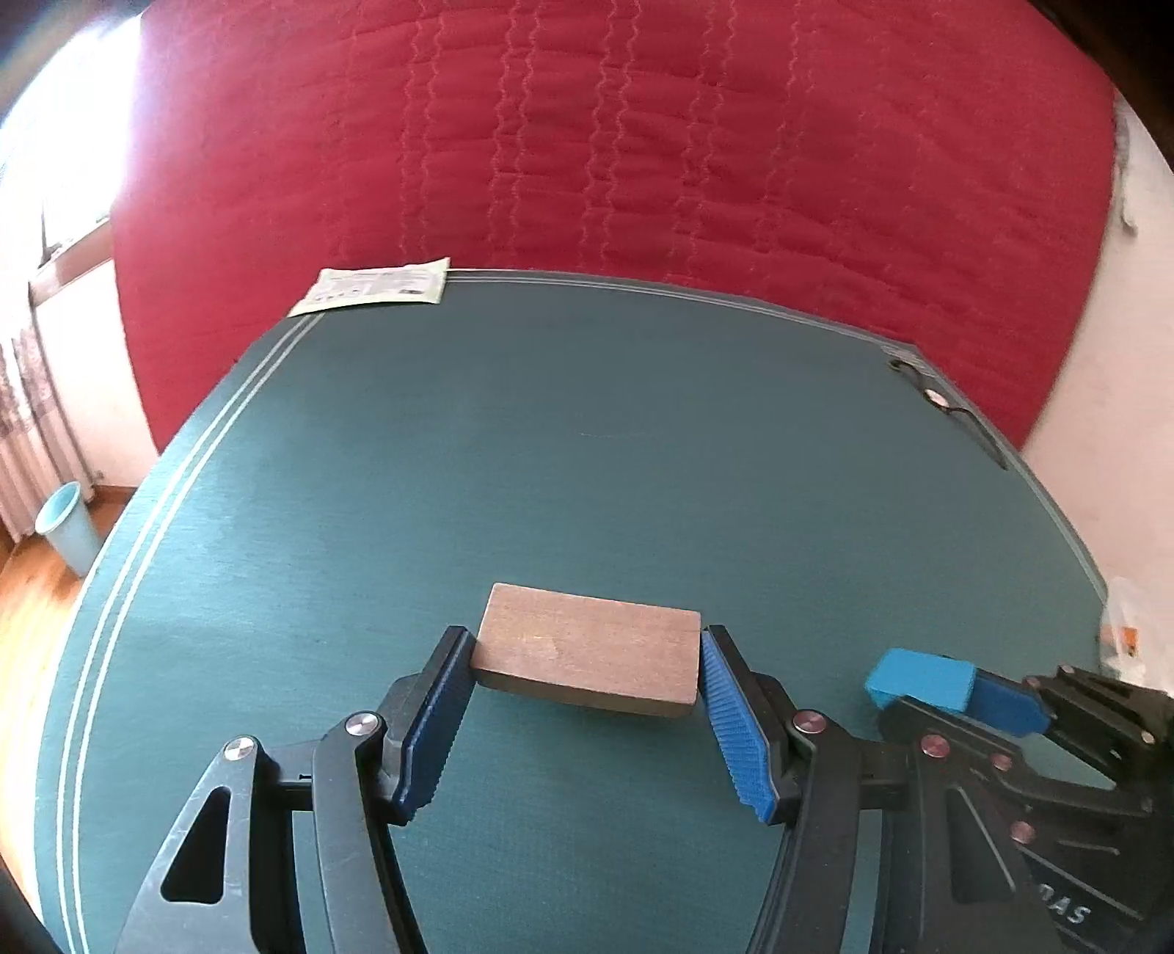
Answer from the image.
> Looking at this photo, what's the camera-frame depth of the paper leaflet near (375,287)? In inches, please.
13.8 in
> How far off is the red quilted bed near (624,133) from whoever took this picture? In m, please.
0.341 m
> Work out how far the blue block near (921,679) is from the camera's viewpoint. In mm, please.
116 mm
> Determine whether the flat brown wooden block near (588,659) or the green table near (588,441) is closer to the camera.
the flat brown wooden block
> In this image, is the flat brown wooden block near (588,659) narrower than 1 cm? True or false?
false
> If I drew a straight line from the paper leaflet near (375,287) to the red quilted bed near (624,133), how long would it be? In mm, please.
297 mm
